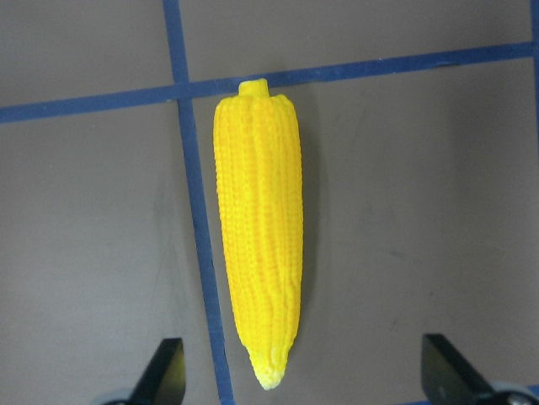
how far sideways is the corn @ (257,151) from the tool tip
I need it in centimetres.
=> Left by 2.0 centimetres.
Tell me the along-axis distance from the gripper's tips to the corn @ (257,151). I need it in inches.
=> About 2.2 inches.
